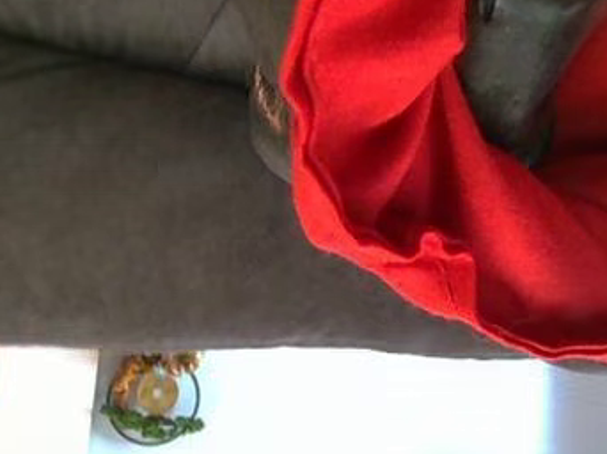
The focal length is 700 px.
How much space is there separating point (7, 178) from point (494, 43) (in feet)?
1.57

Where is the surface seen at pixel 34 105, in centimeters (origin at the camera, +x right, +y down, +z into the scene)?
(-18.2, -8.3, 49.8)

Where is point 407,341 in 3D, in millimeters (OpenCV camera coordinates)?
(87, 97, 583)

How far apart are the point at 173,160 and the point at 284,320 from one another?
0.482 ft

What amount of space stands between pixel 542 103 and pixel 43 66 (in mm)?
499

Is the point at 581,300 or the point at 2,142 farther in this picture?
the point at 2,142

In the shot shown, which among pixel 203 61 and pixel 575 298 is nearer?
pixel 575 298

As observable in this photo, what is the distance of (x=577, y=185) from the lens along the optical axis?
0.08 m

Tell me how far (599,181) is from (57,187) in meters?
0.46

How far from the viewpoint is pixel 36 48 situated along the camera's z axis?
1.677 ft

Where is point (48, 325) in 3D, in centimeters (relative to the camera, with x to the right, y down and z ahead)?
(-17.8, 6.9, 51.7)

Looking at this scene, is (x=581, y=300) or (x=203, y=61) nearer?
(x=581, y=300)

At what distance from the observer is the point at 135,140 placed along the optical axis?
0.51m

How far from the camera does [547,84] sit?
61mm

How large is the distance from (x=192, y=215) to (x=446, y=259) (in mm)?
457

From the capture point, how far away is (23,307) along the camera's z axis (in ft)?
1.66

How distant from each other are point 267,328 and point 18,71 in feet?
0.83

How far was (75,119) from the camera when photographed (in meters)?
0.50

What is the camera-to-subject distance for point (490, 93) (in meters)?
0.06

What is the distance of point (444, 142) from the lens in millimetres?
66

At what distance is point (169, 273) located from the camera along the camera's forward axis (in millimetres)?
515
